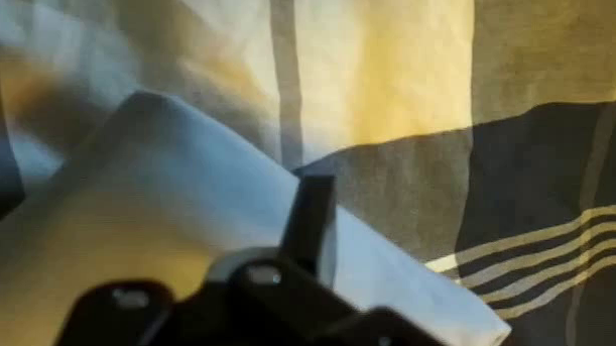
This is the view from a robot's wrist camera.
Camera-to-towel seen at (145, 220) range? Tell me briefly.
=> 173 millimetres, roughly.
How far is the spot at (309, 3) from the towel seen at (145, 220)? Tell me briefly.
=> Around 90 millimetres.
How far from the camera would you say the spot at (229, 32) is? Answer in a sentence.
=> The camera is 216 millimetres from the spot at (229, 32).
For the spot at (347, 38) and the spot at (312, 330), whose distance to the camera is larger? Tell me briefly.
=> Looks like the spot at (347, 38).
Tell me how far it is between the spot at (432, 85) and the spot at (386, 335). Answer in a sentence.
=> It comes to 180 millimetres.
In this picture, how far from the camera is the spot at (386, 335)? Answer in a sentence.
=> The spot at (386, 335) sits about 94 millimetres away.
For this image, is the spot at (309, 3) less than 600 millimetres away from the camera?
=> yes
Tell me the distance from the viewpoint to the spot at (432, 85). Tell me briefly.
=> Looks like 263 millimetres.
